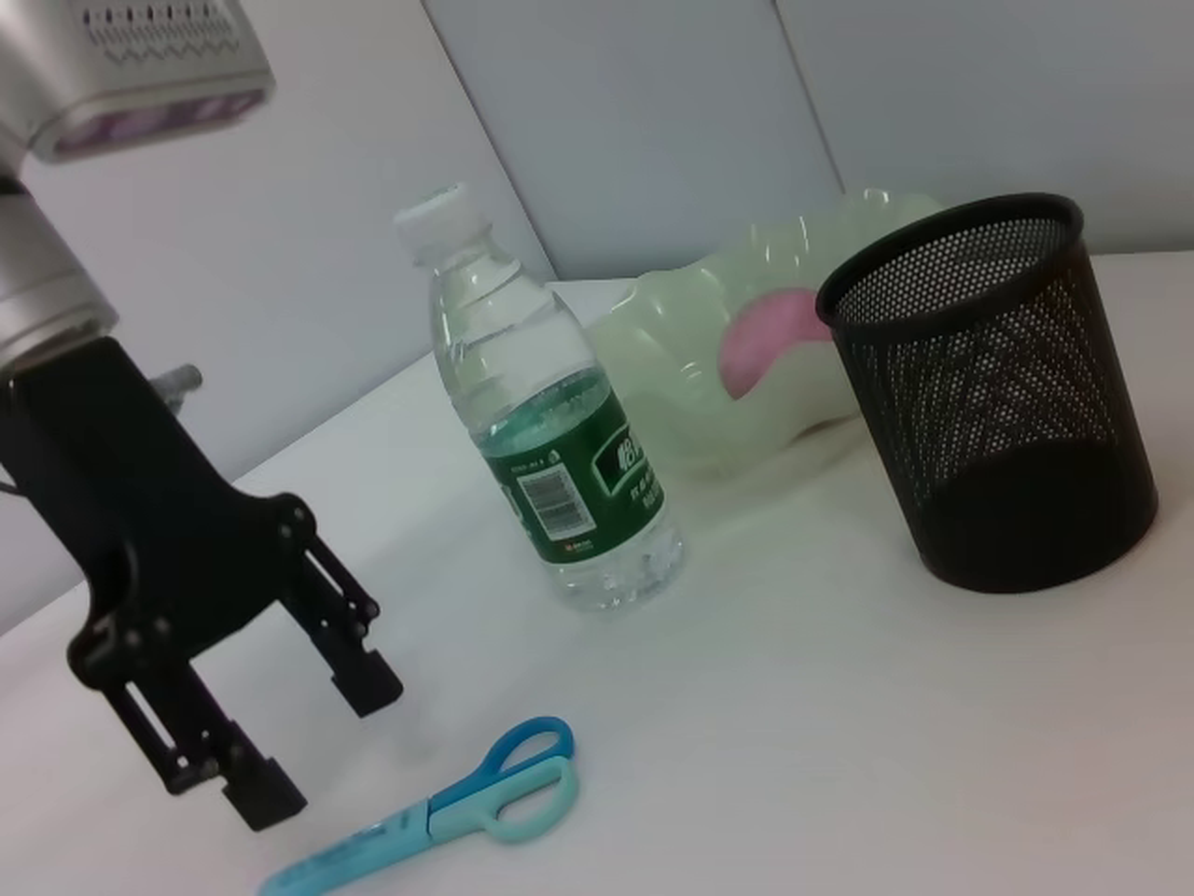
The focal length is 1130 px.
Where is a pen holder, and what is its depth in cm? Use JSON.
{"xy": [967, 322], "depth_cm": 32.5}
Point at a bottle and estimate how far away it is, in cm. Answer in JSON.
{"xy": [536, 406], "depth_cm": 42.6}
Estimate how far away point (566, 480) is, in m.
0.437
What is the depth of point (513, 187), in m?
0.992
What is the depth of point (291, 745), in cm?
48.9
